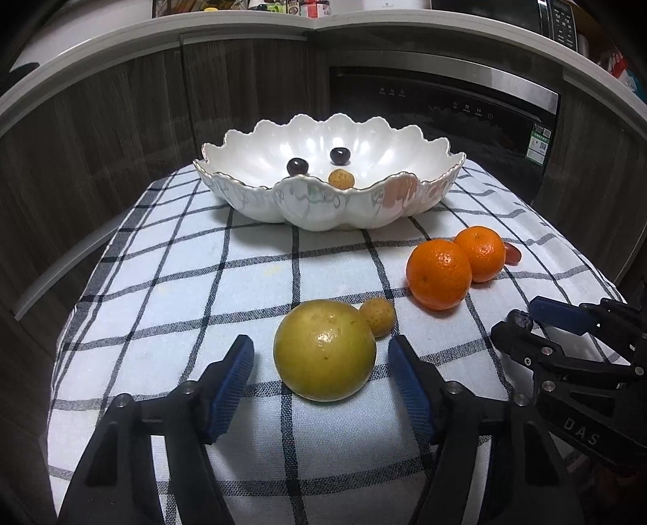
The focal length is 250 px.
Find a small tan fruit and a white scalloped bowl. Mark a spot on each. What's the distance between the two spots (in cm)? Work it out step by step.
Small tan fruit: pixel (378, 310), depth ≈ 13.2 cm
White scalloped bowl: pixel (403, 174), depth ≈ 13.9 cm
Gap across the image ≈ 8.4 cm
Depth gap = 13.9 - 13.2 = 0.7 cm
Total distance = sqrt(gap across the image^2 + depth gap^2) = sqrt(8.4^2 + 0.7^2) = 8.4 cm
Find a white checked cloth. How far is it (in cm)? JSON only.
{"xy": [189, 274], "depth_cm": 18.1}
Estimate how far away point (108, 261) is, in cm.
18.8
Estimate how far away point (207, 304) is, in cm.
16.0
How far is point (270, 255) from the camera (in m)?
0.198
